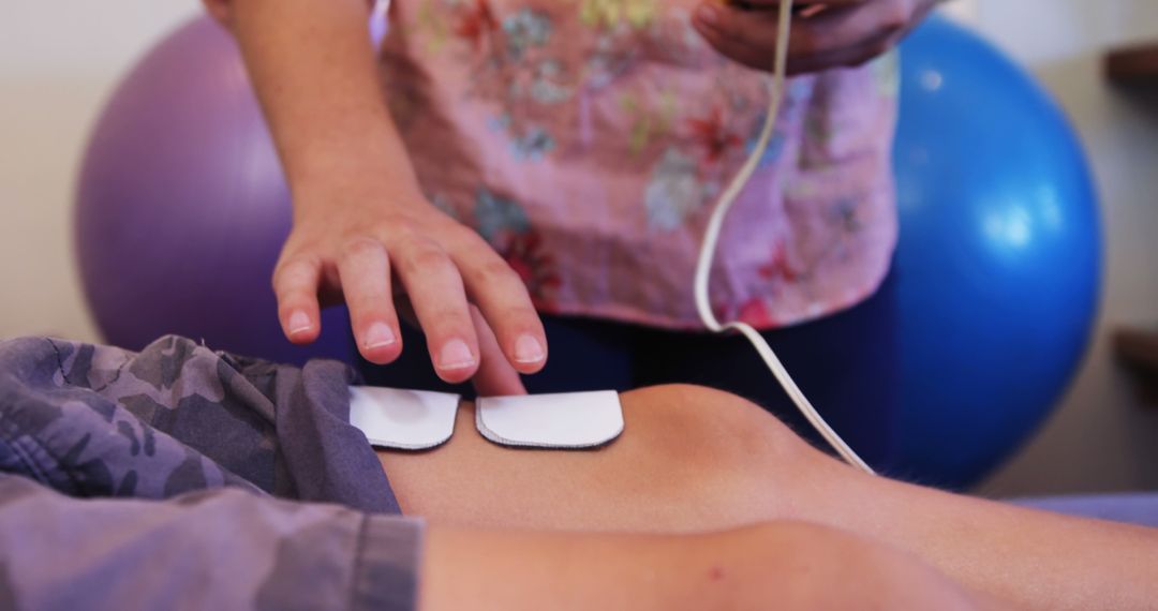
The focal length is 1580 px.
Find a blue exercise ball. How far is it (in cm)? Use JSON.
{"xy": [983, 258], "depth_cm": 188.6}
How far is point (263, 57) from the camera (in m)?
1.250
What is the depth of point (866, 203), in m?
1.363
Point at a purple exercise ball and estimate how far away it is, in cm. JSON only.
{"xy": [189, 206], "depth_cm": 191.8}
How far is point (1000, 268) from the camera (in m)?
1.887
